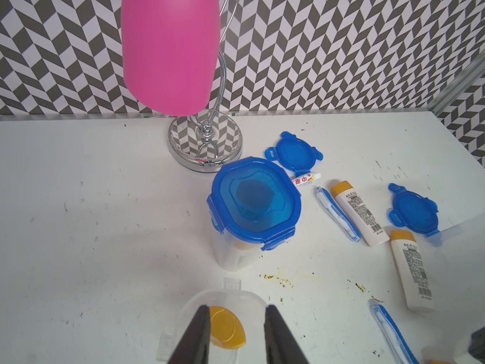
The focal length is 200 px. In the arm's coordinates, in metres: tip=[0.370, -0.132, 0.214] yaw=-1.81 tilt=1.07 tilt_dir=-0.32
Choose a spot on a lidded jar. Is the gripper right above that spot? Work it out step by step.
Lidded jar: pixel (254, 202)
Going straight down, the gripper lands at: (206, 330)
Offset right in the picture ≈ 0.033 m
Offset up in the picture ≈ 0.091 m
Picture right, in the arm's axes = (cos(yaw), sin(yaw)) = (cos(-1.81), sin(-1.81)) = (-0.237, -0.972)
Picture up, in the arm's axes = (-sin(yaw), cos(yaw)) = (0.972, -0.237)
Move = offset right × picture right + offset up × picture up = 0.033 × (-0.237, -0.972) + 0.091 × (0.972, -0.237) = (0.081, -0.054) m
Target = tip + move = (0.370, -0.132) + (0.081, -0.054) = (0.451, -0.186) m
Length of the move = √(0.081² + (-0.054)²) = 0.097 m
Lined up (within 0.02 m)? 0.097 ≥ 0.02, so no
